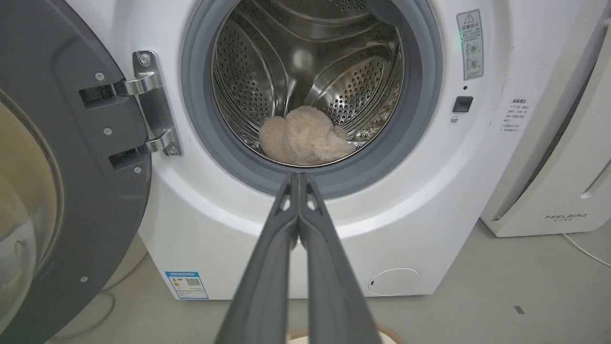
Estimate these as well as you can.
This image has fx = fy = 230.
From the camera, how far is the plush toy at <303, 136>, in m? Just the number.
0.470
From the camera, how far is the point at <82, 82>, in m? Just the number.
0.220
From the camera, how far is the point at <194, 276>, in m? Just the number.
0.487
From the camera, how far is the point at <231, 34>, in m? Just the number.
0.613
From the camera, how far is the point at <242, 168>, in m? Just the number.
0.369
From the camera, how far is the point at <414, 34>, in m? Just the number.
0.271
